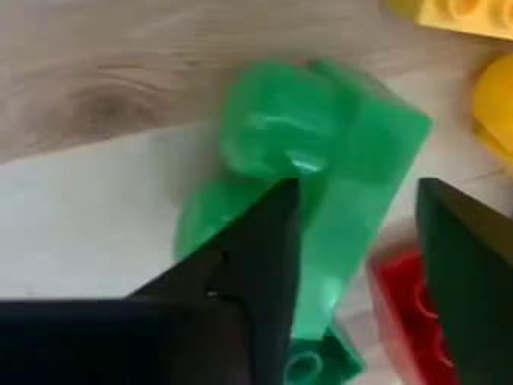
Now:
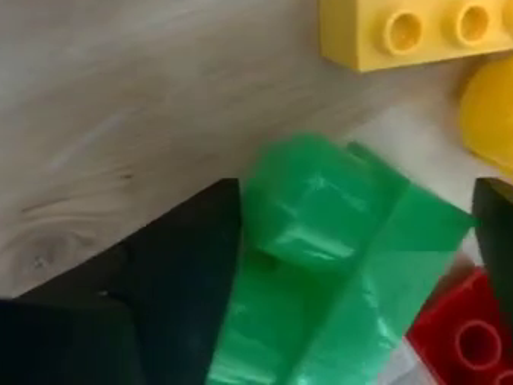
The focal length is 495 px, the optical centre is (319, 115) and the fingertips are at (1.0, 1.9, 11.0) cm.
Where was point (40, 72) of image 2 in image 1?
out of view
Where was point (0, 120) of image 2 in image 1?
out of view
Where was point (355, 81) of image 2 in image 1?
[407, 33]
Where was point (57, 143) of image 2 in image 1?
[144, 16]
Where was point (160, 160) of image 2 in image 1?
[223, 57]
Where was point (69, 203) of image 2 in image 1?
[137, 71]
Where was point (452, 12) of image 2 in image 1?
out of view
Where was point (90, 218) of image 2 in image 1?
[150, 90]
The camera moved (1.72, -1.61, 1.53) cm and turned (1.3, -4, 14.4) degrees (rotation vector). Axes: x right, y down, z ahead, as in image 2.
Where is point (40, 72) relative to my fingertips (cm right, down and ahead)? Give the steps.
In image 1: out of view, so can't triangulate
Depth by eye ≈ 9.2 cm
Right of the camera = (x - centre x) * depth / focal length = (40 - 319) * 9.2 / 495 = -5.2 cm
Down from the camera = (y - centre y) * depth / focal length = (72 - 115) * 9.2 / 495 = -0.8 cm
From the fingertips = (right, down, depth) - fingertips = (-5.2, -0.8, 9.2) - (1.0, 1.9, 11.0) = (-6.2, -2.7, -1.8) cm
Between the fingers? no
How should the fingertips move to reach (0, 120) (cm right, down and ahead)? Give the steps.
In image 1: out of view, so can't triangulate
Depth by eye ≈ 9.2 cm
Right of the camera = (x - centre x) * depth / focal length = (0 - 319) * 9.2 / 495 = -5.9 cm
Down from the camera = (y - centre y) * depth / focal length = (120 - 115) * 9.2 / 495 = 0.1 cm
From the fingertips = (right, down, depth) - fingertips = (-5.9, 0.1, 9.2) - (1.0, 1.9, 11.0) = (-6.9, -1.8, -1.8) cm
Between the fingers? no
